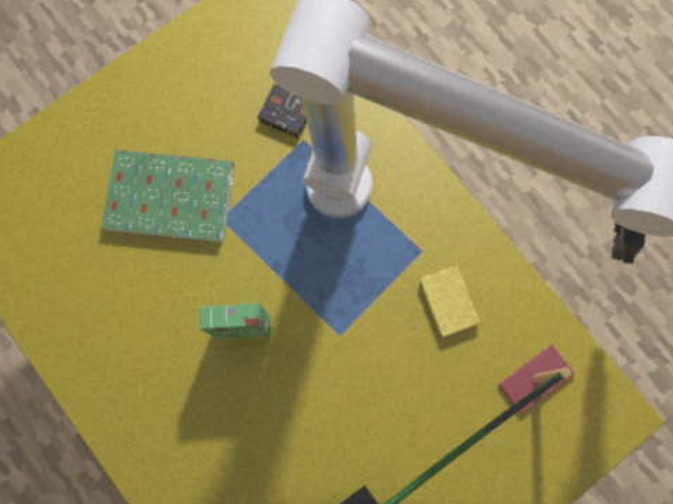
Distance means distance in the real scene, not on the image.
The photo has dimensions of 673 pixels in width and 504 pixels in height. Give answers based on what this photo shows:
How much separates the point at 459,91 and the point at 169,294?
76.1 cm

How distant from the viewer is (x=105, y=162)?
157.4cm

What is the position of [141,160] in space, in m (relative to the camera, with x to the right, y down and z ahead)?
(-0.361, -0.169, 1.542)

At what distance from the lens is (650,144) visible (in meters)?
1.028

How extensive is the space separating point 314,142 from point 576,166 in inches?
15.99

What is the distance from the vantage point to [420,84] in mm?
959

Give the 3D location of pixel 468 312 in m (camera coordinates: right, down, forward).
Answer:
(0.236, 0.108, 1.477)

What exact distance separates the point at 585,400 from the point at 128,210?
890 millimetres

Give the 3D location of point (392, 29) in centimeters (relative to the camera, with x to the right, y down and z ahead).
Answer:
(16.4, -65.6, 242.2)

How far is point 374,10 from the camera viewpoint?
243.6 centimetres

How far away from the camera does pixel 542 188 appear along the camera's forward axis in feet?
7.609

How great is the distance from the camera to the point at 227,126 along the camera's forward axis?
5.194 feet

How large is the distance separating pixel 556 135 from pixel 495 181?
4.427 ft

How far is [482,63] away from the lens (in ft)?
7.861

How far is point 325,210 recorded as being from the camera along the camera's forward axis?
4.966ft

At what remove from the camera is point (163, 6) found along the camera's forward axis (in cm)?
245.1

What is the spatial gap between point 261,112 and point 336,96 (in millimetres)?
614
